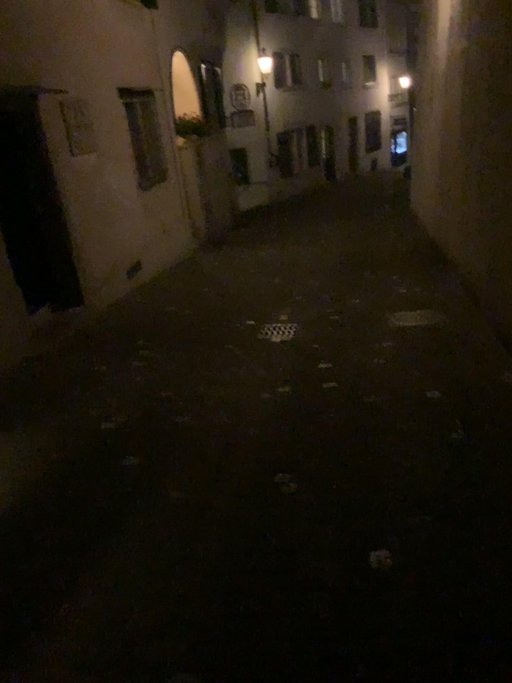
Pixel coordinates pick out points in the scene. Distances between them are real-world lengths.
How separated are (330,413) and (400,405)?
42cm

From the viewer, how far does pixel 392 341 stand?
4477 mm

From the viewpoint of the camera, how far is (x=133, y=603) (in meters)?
2.06

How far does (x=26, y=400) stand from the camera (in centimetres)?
403

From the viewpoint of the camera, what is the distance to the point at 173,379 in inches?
169

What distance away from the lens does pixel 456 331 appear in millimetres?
4477

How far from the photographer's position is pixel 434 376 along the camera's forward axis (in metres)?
3.78

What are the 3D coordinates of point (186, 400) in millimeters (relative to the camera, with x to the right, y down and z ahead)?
(-468, 454, 3881)

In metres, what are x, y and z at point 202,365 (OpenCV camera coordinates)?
(-0.42, 0.25, 4.53)

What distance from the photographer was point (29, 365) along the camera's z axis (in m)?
4.84

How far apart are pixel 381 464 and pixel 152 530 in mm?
1133

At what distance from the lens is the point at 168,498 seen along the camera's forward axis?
2.72 meters

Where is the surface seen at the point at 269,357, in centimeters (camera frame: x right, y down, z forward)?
(12, 19, 455)

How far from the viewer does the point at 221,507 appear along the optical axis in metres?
2.61
